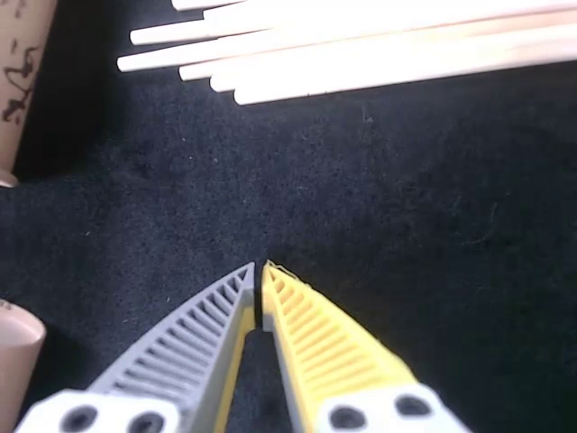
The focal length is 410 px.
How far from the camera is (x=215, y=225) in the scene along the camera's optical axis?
13.8cm

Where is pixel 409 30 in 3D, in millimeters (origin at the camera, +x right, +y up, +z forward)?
(42, 58, 133)

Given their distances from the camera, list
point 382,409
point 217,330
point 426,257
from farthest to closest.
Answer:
point 426,257 > point 217,330 > point 382,409

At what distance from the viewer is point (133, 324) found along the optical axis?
0.458 feet

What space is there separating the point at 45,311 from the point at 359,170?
0.387ft

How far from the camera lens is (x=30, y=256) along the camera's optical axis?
14.5 cm

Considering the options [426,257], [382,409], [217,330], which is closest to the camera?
[382,409]

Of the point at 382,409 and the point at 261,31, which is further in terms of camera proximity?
the point at 261,31

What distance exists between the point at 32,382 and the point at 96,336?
0.03 metres

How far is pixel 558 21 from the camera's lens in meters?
0.13

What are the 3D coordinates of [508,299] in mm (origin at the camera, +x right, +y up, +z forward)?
(70, -27, 126)

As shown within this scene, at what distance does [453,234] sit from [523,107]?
0.04 metres

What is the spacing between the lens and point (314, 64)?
0.14 metres

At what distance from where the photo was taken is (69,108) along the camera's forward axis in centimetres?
14.7

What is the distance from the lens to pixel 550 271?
0.12 m

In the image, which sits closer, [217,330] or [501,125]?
[217,330]

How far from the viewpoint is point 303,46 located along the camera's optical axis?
0.447 feet

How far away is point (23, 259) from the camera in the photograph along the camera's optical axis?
145mm

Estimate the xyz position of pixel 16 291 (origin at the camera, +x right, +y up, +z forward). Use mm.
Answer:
(-92, -28, 145)

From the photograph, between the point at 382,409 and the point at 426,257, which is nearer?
the point at 382,409

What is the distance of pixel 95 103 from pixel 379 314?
0.12 meters

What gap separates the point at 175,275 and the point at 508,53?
129 mm

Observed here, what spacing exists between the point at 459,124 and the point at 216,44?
8.4 cm
